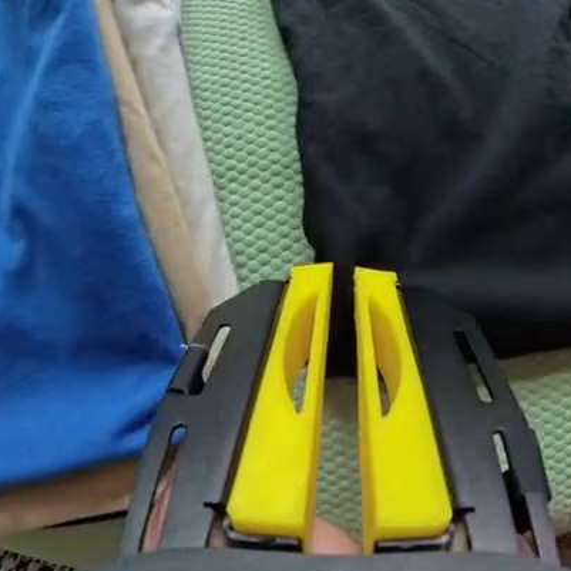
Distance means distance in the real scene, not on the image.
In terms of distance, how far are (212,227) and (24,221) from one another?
7.7cm

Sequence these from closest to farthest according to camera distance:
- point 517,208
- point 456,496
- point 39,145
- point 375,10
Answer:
point 456,496, point 39,145, point 517,208, point 375,10

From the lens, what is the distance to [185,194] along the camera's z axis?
0.159m

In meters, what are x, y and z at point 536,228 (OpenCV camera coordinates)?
(0.124, -0.029, 0.171)

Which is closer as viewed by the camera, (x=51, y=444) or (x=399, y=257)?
(x=51, y=444)

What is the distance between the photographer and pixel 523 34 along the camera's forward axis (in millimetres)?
188

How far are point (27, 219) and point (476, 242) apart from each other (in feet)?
0.641

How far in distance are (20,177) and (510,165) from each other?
22.5 cm

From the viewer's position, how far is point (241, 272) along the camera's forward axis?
0.646ft

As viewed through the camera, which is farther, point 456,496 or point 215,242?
point 215,242

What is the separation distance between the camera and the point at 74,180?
0.134 metres

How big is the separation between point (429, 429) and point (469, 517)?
0.020m

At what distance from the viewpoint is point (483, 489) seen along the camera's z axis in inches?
2.39

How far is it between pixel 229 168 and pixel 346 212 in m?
0.069

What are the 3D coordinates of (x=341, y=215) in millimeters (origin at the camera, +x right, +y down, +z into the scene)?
(25, -32, 179)

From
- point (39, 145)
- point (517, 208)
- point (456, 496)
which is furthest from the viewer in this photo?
point (517, 208)

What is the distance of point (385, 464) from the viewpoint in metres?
0.068

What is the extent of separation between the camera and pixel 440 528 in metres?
0.058

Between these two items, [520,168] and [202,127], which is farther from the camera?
[202,127]

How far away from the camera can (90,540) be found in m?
0.205

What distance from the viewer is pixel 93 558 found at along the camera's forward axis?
0.709 ft

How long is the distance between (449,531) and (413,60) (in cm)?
22.0

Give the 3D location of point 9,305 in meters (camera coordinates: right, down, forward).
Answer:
(-0.112, 0.007, 0.141)
